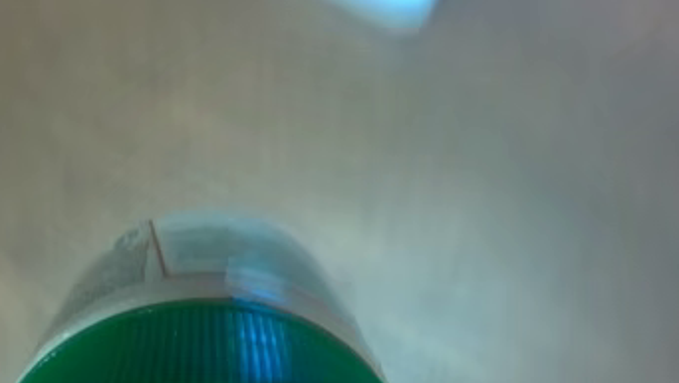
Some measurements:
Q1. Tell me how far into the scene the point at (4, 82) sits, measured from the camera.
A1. The camera sees the point at (4, 82) at a depth of 31.6 centimeters.

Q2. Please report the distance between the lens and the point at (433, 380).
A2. The point at (433, 380) is at a depth of 29.9 centimeters.

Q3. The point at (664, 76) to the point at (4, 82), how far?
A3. The estimated distance from the point at (4, 82) to the point at (664, 76) is 32.8 centimeters.

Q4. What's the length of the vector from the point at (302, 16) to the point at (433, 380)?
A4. The distance from the point at (302, 16) to the point at (433, 380) is 19.0 centimeters.

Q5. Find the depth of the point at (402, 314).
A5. As far as I can tell, the point at (402, 314) is 30.5 centimeters from the camera.

